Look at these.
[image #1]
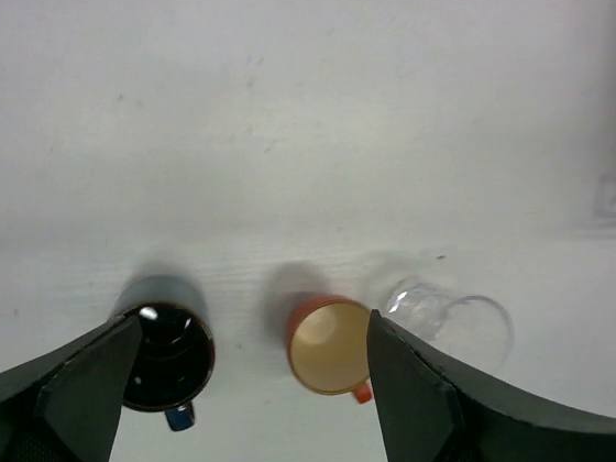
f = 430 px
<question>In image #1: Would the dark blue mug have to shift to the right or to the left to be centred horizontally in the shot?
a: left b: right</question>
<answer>b: right</answer>
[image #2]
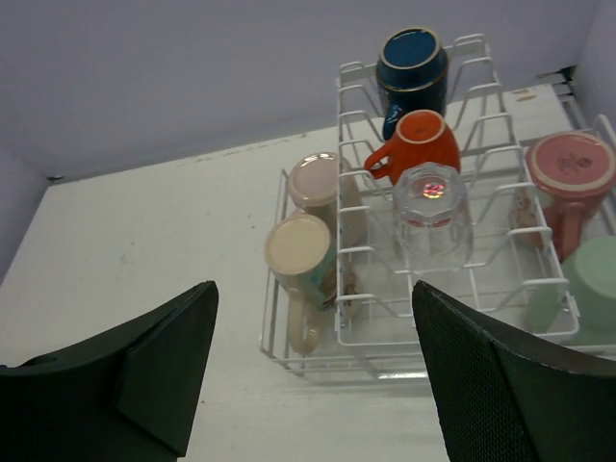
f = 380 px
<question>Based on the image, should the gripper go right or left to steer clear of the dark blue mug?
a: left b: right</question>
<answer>a: left</answer>
